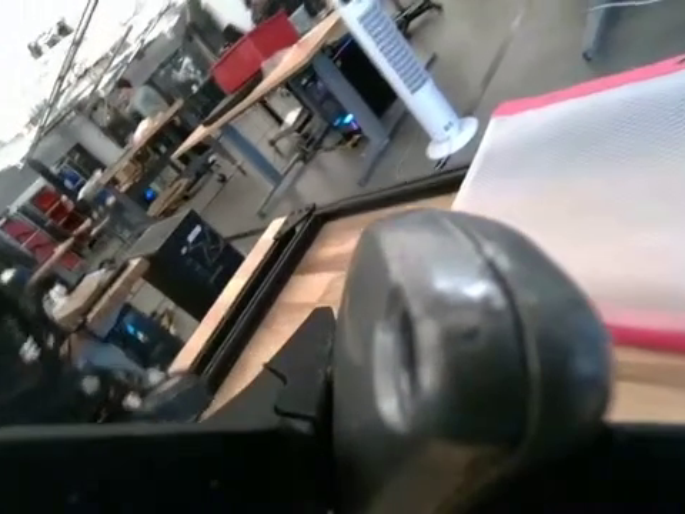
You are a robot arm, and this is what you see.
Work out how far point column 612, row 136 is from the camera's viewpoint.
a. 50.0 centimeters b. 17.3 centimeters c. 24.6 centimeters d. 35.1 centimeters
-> d. 35.1 centimeters
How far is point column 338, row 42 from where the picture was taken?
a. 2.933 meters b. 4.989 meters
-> a. 2.933 meters
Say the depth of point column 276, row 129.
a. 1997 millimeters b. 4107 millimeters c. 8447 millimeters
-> b. 4107 millimeters
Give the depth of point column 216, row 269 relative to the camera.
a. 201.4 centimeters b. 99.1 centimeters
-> a. 201.4 centimeters
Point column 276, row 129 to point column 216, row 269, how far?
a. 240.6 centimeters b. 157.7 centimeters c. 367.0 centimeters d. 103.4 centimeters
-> a. 240.6 centimeters
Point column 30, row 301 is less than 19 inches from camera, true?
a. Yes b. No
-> a. Yes
